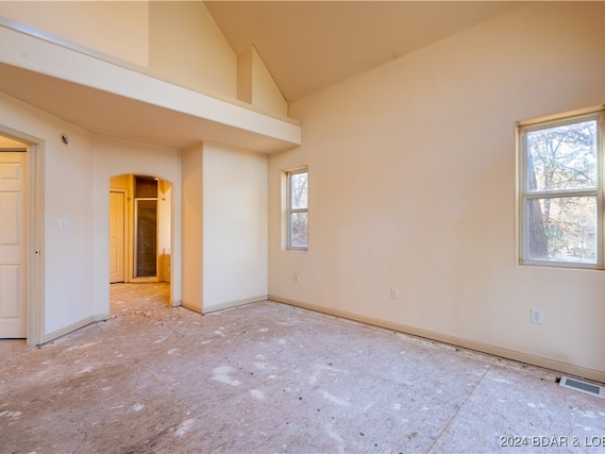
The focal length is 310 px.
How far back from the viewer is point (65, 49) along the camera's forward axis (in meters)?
2.50

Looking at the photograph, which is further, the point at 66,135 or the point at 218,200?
the point at 218,200

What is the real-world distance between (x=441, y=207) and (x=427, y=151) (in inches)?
24.8

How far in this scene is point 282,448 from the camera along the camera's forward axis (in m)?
1.70

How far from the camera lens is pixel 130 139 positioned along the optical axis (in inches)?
166

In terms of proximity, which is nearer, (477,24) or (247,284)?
(477,24)

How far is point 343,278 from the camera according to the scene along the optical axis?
410cm

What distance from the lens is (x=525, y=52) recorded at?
267 centimetres

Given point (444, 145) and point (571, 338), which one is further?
point (444, 145)

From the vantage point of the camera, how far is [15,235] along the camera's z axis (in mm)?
3390

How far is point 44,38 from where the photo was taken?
2.39 meters

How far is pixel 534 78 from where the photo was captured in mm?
2628

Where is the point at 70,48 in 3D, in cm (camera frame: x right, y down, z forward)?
(-185, -143, 251)

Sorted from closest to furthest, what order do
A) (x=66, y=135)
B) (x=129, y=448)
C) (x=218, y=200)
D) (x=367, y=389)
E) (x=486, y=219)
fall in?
(x=129, y=448) → (x=367, y=389) → (x=486, y=219) → (x=66, y=135) → (x=218, y=200)

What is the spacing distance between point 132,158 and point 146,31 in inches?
62.4

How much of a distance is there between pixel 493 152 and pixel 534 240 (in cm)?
88

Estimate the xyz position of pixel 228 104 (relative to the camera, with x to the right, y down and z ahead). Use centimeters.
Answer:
(-87, -143, 363)

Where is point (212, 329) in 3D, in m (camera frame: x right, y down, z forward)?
(-1.07, 1.21, 3.67)

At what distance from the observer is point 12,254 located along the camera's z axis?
339cm

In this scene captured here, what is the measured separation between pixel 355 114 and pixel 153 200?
5.12 metres

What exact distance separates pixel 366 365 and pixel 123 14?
14.6 feet

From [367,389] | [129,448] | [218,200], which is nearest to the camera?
[129,448]

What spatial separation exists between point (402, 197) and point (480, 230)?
2.90 ft
